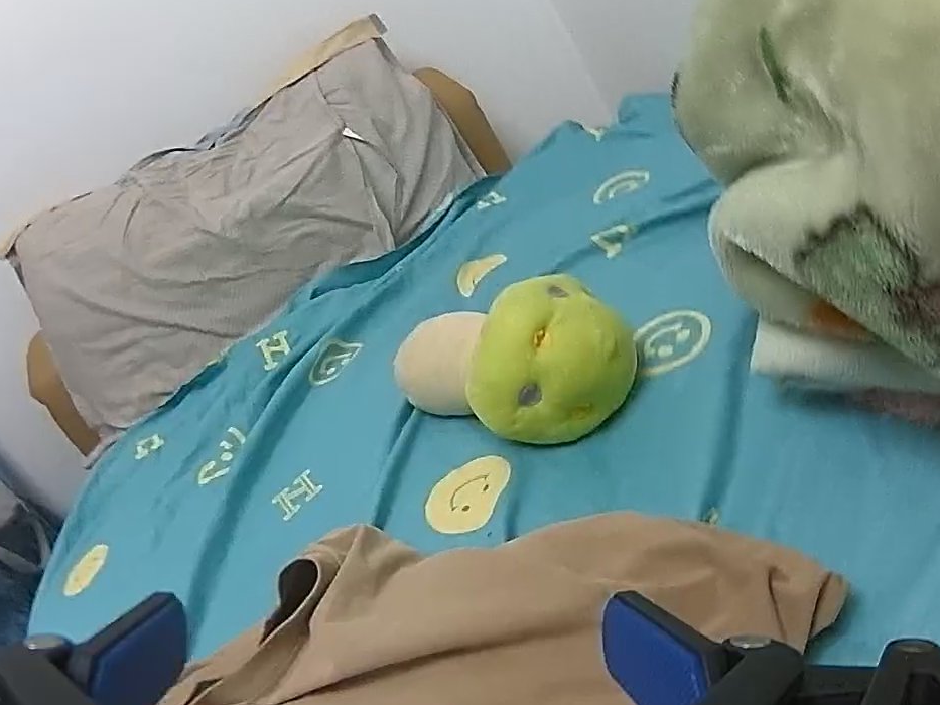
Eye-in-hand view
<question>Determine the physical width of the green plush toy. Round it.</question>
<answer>~10 centimeters</answer>
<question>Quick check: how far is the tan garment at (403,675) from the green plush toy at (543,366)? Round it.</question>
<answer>~21 centimeters</answer>
